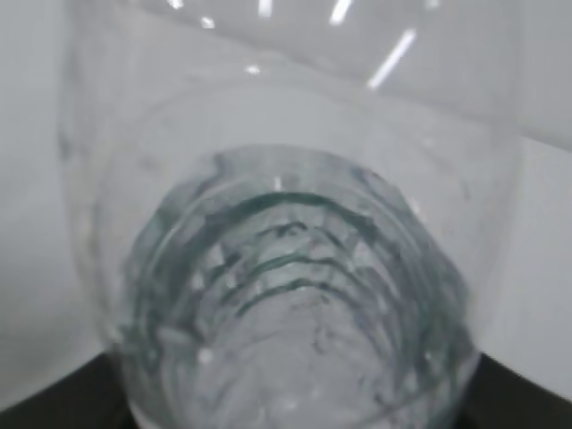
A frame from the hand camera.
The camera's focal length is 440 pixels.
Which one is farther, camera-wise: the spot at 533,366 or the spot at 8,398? The spot at 533,366
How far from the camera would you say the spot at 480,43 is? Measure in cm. 38.8 cm
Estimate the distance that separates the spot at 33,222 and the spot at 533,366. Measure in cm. 29.8 cm
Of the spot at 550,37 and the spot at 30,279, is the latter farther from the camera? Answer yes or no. No
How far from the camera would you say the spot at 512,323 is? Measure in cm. 26.7 cm
